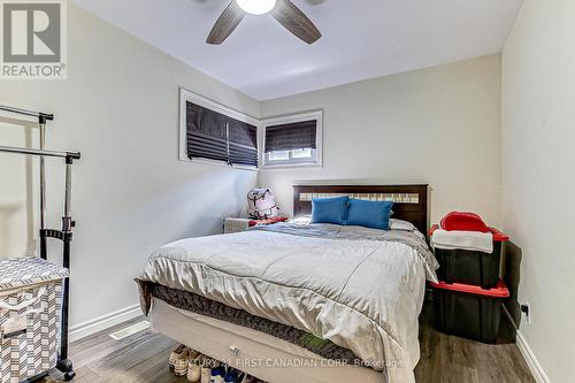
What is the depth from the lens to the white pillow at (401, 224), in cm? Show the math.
Edges: (389, 225), (416, 228)
Physical span across the line of sight ≈ 27.6 cm
Span in pixels = √((416 − 389)² + (228 − 225)²) = 27 px
Focal length ≈ 270 px
Distance from the camera = focal length × physical span ÷ span in pixels = 270 × 27.6 ÷ 27 = 276.0 cm
